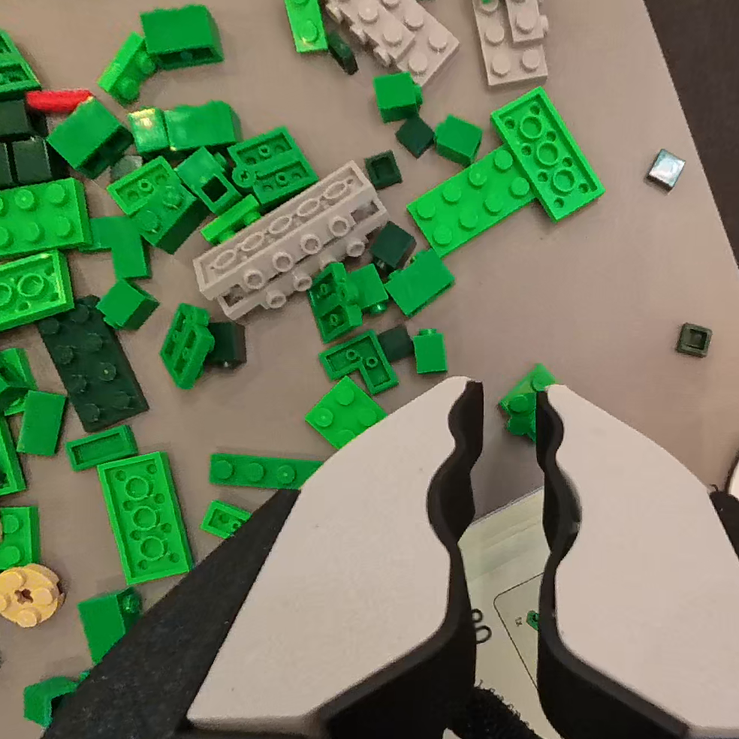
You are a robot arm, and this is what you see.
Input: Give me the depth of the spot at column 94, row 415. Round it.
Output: It's about 17 centimetres away.
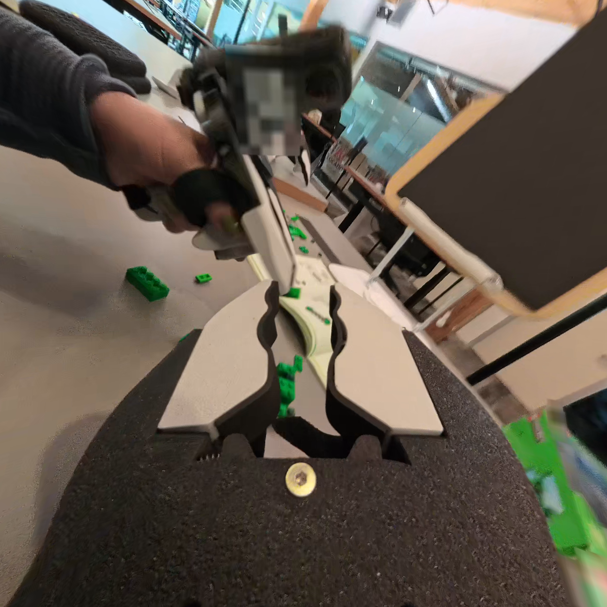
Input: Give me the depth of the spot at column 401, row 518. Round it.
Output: It's about 4 centimetres away.
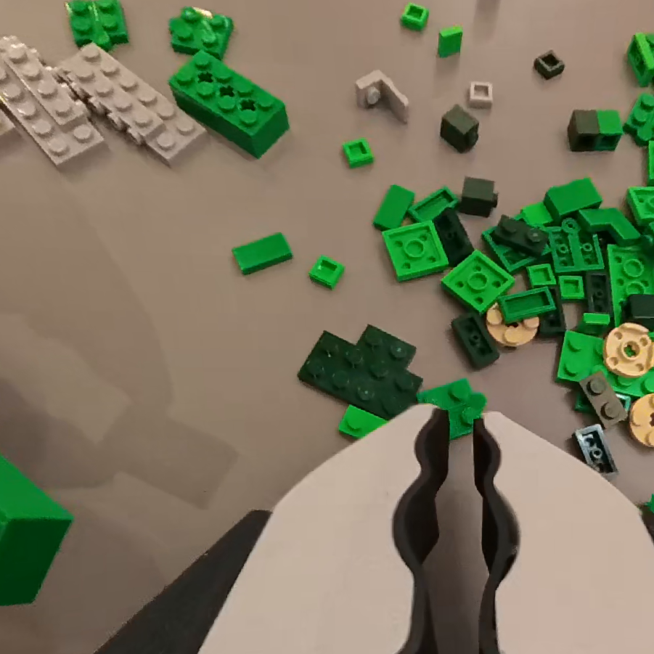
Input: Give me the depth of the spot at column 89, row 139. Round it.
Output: It's about 21 centimetres away.
